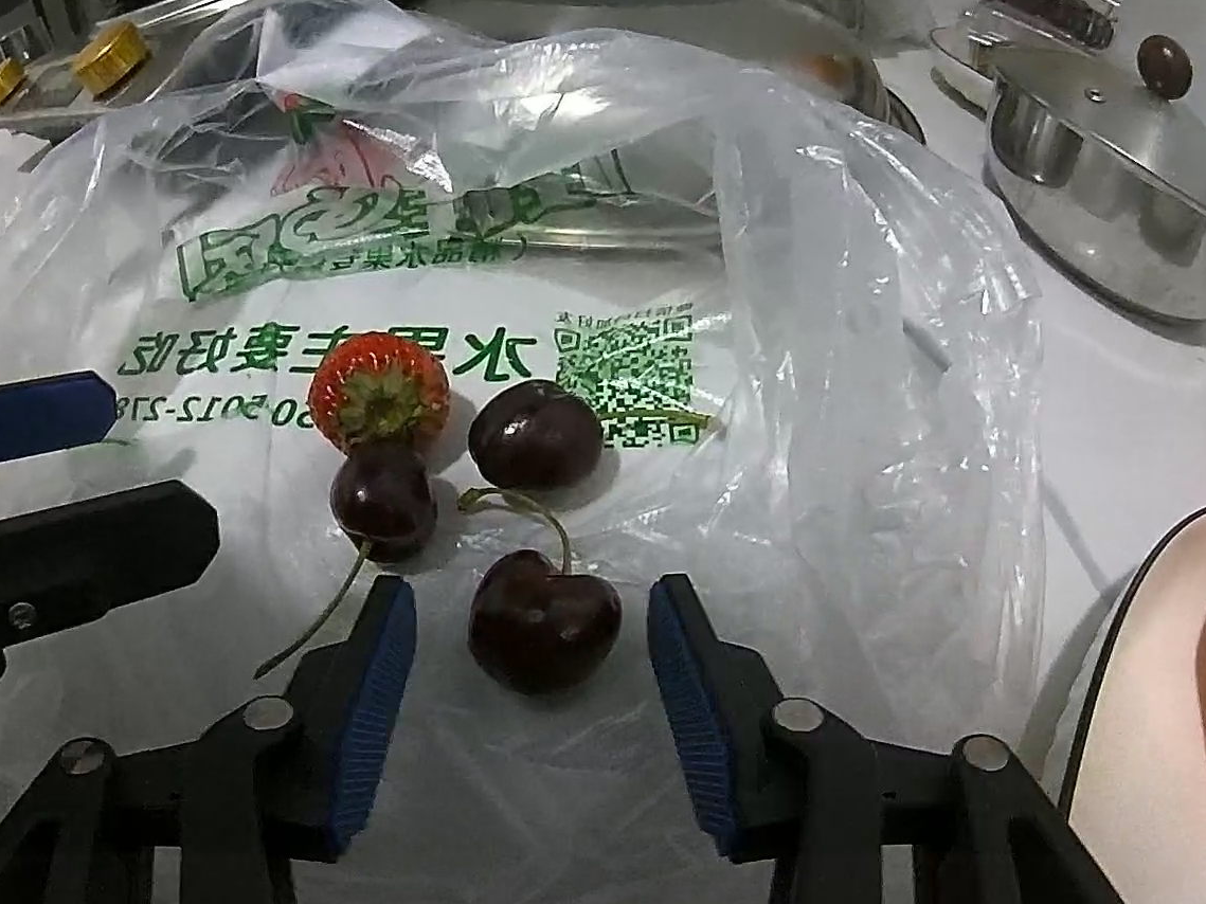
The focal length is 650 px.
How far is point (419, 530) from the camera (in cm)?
13.5
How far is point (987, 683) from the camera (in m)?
0.111
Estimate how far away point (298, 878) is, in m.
0.099
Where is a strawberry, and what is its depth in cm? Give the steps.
Location: (377, 383)
Edges: (309, 395), (448, 385)
Size in the image = sqrt((448 - 309)**2 + (395 - 385)**2) = 139 px
Real size ~ 3.4 cm
Distance from the camera = focal length * real size / size in the image = 650 * 3.4 / 139 = 15.9 cm
